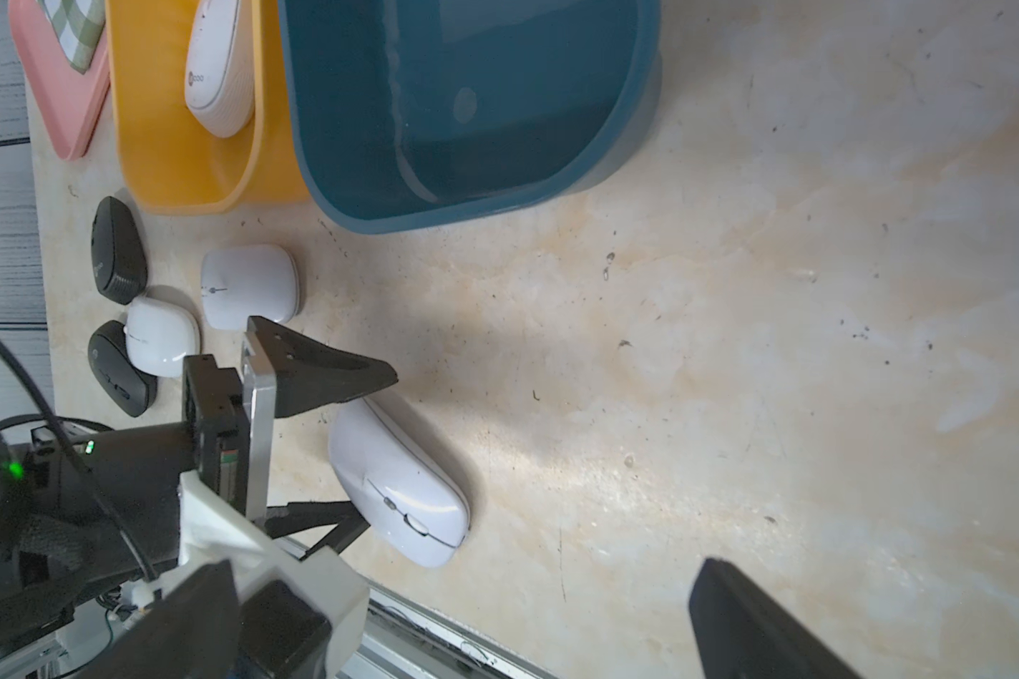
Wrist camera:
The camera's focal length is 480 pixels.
longest dimension the white mouse at pixel (408, 500)
(Unit: inches) Return JSON. -> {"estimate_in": 4.0}
